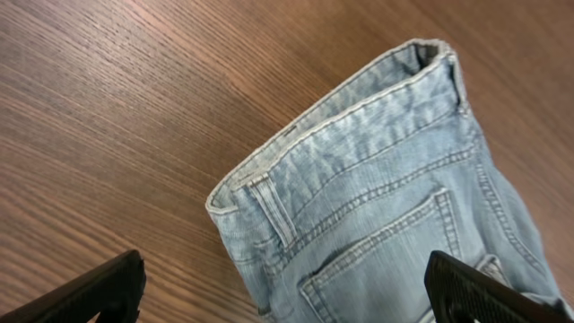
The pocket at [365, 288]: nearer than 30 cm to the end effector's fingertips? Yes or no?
Yes

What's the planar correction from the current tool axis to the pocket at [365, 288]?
6.1 cm right, 11.5 cm down

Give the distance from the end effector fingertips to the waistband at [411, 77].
17.3 cm

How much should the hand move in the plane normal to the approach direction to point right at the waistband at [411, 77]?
9.0 cm right, 3.5 cm up

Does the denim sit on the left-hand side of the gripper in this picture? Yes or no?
No

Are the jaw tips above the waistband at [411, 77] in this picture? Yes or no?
No

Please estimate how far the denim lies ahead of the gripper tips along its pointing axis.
11.6 cm

